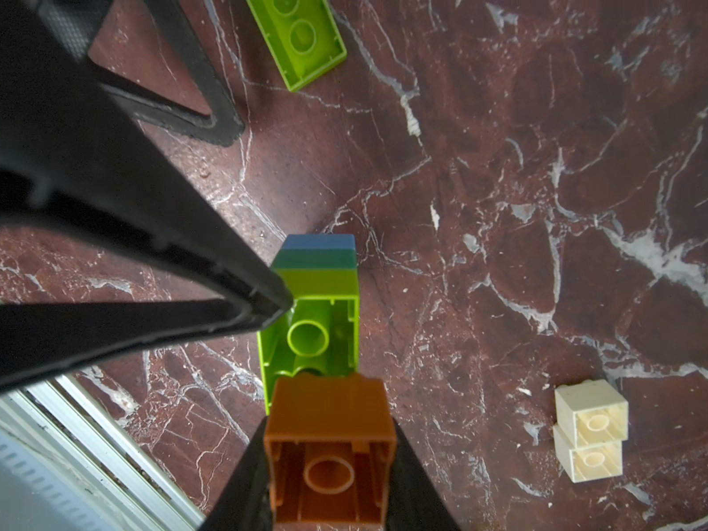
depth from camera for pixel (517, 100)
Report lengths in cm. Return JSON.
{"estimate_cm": 16.1}

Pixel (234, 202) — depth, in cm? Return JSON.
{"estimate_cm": 17.5}

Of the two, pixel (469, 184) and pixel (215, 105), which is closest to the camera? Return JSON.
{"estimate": "pixel (215, 105)"}

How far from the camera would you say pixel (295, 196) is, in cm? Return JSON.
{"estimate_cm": 17.5}

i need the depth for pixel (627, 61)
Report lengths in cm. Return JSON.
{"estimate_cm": 15.7}

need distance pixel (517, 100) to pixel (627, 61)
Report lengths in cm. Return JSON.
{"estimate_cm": 5.1}

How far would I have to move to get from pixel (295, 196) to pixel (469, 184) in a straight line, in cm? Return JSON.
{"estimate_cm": 10.0}

